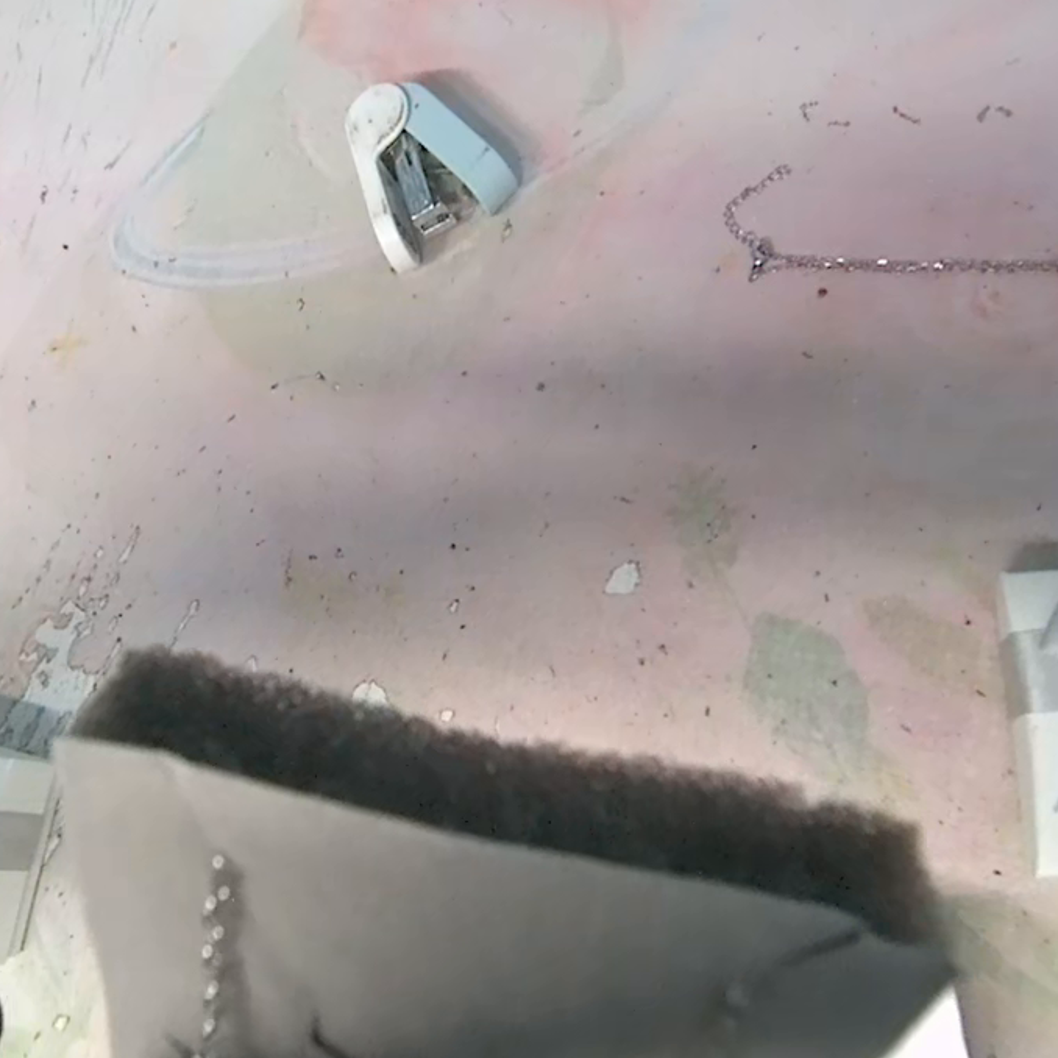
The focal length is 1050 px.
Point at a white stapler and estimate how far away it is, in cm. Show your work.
Pixel: (429, 169)
Edges: (362, 92), (460, 225)
Apparent size = sqrt((460 - 362)^2 + (225 - 92)^2) = 165 px
True size: about 6.1 cm
Distance from the camera = focal length * true size / apparent size = 1050 * 6.1 / 165 = 38.8 cm
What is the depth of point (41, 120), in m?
0.54
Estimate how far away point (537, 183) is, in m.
0.40
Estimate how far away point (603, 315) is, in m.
0.37
